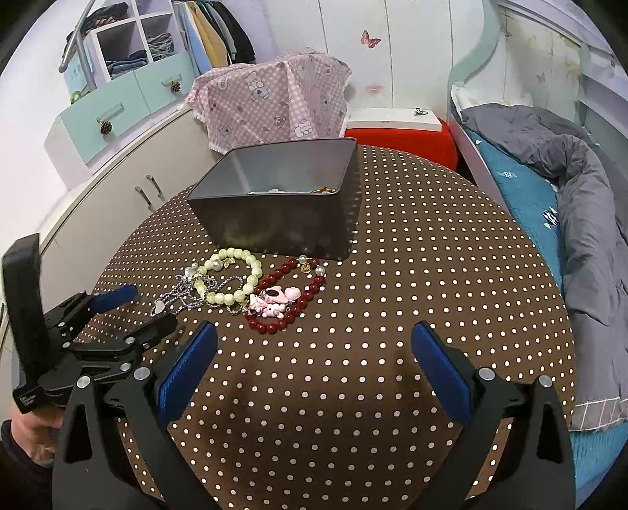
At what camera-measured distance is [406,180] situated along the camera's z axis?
256 millimetres

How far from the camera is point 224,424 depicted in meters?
0.128

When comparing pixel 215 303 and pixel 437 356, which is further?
pixel 215 303

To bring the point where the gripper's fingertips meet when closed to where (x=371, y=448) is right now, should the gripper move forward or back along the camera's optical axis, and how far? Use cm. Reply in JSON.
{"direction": "back", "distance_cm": 2.3}

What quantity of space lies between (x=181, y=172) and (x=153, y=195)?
0.174 meters

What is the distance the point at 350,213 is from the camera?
193 mm

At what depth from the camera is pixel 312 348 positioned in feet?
0.519

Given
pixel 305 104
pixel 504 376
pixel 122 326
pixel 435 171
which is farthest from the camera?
pixel 305 104

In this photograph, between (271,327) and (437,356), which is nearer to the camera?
(437,356)

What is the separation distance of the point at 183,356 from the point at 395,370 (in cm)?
12.3

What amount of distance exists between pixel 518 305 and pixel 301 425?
0.606ft

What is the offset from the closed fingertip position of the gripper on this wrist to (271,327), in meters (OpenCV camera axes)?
(-0.032, 0.015, 0.039)

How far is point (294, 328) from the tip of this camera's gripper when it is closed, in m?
0.047

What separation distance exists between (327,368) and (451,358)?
9.1cm

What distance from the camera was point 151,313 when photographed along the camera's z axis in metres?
0.200

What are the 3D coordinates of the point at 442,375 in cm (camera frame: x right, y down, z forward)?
(4.9, 4.5, 7.4)

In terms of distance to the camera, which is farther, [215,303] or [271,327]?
[215,303]

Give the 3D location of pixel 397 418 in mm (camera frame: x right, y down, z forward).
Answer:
(50, 98, 116)

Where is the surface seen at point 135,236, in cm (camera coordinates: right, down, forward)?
(-27.6, -3.0, 30.1)

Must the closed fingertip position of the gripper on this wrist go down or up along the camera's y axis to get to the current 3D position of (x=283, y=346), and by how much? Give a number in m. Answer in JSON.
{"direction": "down", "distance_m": 0.028}

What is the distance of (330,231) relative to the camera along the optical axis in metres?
0.179

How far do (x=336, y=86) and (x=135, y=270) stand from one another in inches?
51.47

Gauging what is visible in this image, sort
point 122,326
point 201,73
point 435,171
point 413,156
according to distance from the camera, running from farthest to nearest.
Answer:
1. point 201,73
2. point 413,156
3. point 435,171
4. point 122,326

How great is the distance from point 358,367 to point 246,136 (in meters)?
1.071

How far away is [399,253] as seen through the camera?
0.642 ft

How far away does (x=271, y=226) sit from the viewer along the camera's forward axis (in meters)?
0.192

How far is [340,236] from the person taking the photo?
18.4 cm
